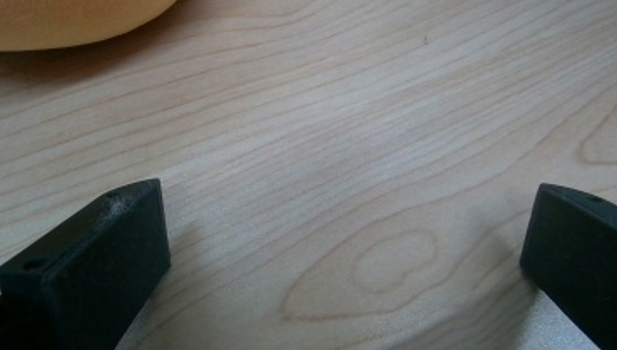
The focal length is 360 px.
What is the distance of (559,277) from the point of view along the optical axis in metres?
0.073

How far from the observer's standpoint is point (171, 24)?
133mm

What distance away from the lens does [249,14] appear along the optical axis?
0.442ft

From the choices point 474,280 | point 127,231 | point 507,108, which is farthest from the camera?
point 507,108

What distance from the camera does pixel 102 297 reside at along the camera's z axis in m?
0.065

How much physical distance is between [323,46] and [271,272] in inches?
3.12

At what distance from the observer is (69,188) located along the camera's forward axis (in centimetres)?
10.5

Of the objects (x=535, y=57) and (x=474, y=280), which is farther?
(x=535, y=57)

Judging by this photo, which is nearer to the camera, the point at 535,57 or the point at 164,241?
the point at 164,241

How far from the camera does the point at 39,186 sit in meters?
0.105

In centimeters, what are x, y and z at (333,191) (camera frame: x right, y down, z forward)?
(0.7, 0.5, 10.4)

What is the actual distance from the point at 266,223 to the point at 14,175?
0.252ft

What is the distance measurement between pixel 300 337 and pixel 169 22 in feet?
0.381

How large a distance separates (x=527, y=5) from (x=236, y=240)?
5.37 inches

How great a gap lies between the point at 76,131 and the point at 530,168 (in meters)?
0.139

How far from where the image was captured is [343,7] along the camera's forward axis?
13.6 cm

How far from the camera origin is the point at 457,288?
92 mm

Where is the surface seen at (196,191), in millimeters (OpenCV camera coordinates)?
(-32, 5, 104)

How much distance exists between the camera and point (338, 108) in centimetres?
11.6

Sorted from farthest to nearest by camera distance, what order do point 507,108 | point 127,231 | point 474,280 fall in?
point 507,108, point 474,280, point 127,231

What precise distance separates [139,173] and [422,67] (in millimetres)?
97

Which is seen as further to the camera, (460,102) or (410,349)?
(460,102)

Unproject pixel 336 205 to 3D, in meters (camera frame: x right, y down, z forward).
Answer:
(0.008, 0.008, 0.102)
